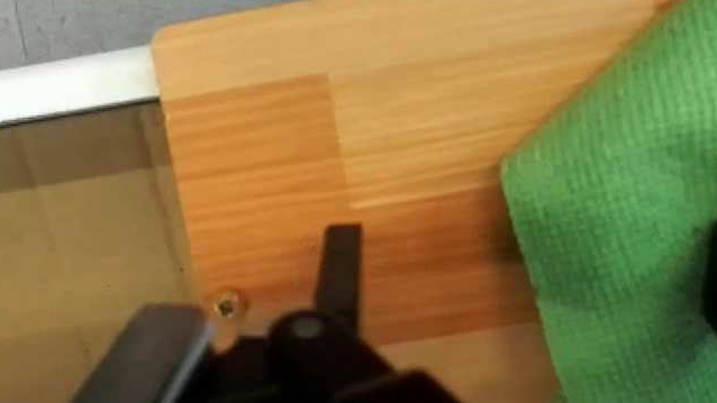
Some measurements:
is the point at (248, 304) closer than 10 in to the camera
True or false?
True.
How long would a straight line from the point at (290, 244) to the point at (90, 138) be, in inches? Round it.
4
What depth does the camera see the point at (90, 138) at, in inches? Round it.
11
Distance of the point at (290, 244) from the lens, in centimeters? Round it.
18
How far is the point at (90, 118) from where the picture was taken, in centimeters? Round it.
27
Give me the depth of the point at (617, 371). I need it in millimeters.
166
